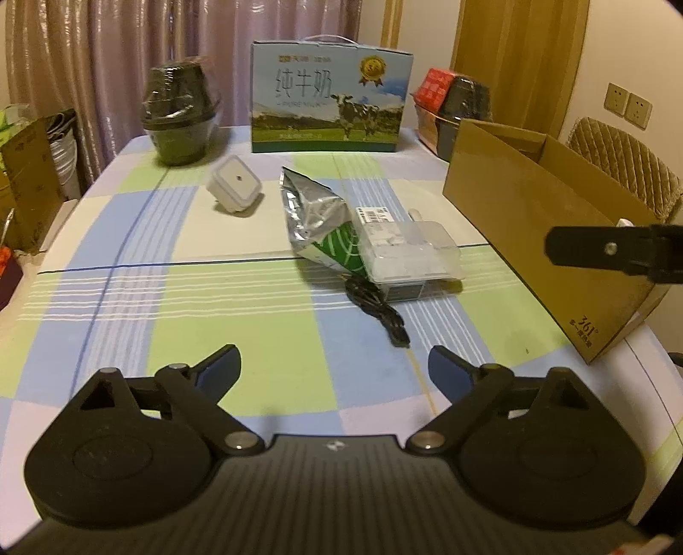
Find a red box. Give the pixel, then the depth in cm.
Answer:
(438, 83), 52.4 cm

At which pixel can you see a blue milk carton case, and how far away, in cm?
(331, 96), 48.0 cm

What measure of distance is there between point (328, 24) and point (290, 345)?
1420 mm

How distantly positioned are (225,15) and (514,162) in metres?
1.372

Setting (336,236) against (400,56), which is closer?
(336,236)

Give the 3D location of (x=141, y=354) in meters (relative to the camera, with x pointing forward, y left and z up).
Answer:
(0.223, 0.163, -0.069)

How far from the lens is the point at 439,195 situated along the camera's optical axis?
471mm

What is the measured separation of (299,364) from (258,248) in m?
0.150

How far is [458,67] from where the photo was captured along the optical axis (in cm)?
62.8

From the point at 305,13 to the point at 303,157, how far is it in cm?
106.6

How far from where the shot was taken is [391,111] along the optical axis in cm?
52.0

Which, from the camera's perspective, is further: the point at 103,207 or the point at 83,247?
the point at 103,207

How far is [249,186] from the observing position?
38.2 centimetres

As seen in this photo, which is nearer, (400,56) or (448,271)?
(448,271)

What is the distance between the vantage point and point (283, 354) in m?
0.244

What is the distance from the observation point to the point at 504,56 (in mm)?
615

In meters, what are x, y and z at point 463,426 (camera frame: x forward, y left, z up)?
(0.064, -0.030, -0.036)

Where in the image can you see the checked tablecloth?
(239, 342)

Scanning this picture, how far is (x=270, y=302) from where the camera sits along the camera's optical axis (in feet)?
0.933

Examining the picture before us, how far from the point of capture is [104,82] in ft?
3.127
